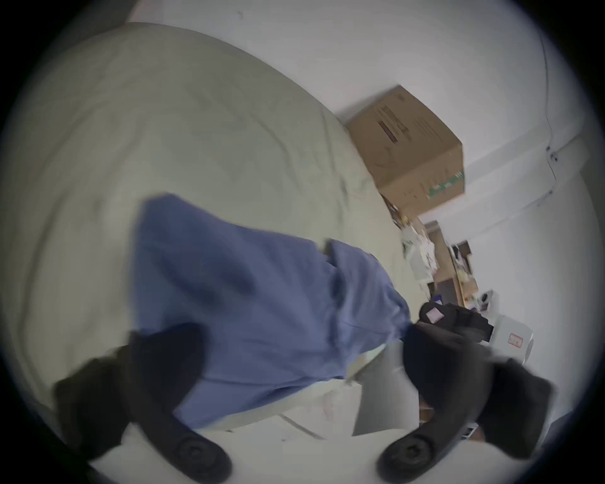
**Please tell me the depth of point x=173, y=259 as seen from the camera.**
4.6 inches

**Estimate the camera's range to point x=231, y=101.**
10.5 inches

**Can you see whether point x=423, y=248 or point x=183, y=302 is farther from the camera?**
Point x=423, y=248

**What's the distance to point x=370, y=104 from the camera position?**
35.1 inches

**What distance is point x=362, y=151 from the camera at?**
35.8 inches

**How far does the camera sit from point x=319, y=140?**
19.4 inches

